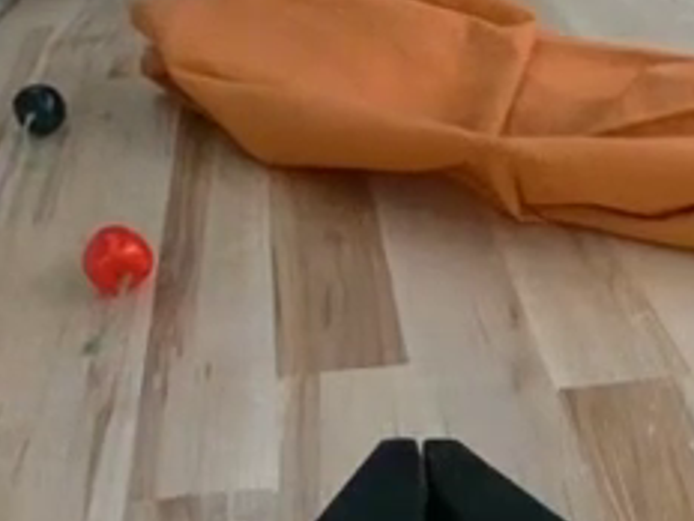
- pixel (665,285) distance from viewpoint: 14 inches
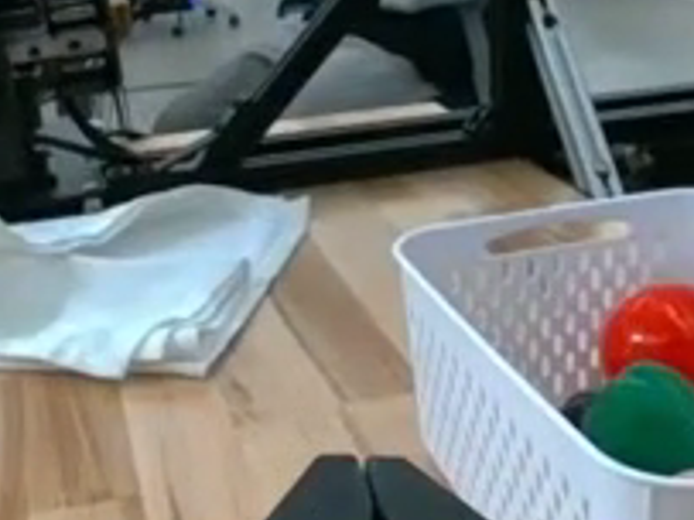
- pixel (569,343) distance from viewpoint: 18 inches
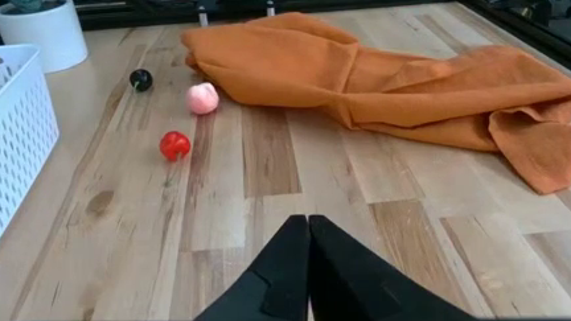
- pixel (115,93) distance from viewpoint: 19 inches
